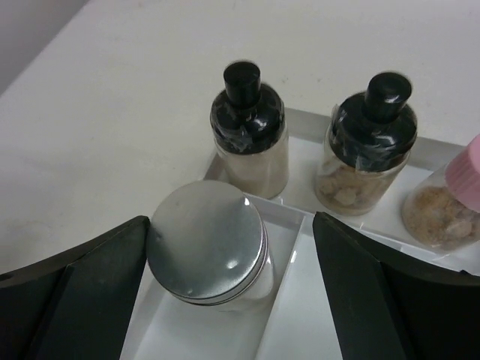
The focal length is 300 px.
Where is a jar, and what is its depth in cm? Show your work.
Pixel: (208, 256)
Edge pixels: (147, 257), (267, 237)
Size in pixels = sqrt((267 - 147)**2 + (257 - 237)**2) = 122 px
True size ~ 5.6 cm
Depth = focal length * true size / size in pixels = 300 * 5.6 / 122 = 13.8 cm
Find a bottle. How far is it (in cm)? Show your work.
Pixel: (247, 115)
Edge pixels: (214, 135), (286, 125)
Size in pixels = sqrt((286 - 214)**2 + (135 - 125)**2) = 73 px
True size ~ 5.6 cm
Depth = focal length * true size / size in pixels = 300 * 5.6 / 73 = 23.0 cm
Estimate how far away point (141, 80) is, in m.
0.423
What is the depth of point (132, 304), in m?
0.124
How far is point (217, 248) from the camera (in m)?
0.133
